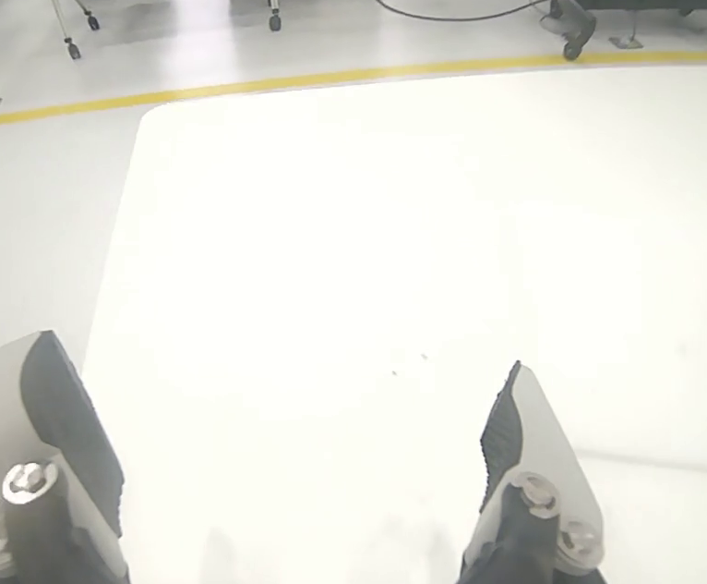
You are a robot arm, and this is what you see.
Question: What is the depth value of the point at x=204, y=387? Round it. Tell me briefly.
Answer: The depth at the point at x=204, y=387 is 0.27 m.

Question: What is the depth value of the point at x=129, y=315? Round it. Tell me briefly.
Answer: The depth at the point at x=129, y=315 is 0.31 m.

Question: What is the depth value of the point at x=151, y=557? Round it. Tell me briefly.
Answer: The depth at the point at x=151, y=557 is 0.21 m.

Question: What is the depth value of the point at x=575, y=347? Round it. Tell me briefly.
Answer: The depth at the point at x=575, y=347 is 0.30 m.

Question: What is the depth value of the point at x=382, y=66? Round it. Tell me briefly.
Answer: The depth at the point at x=382, y=66 is 2.14 m.

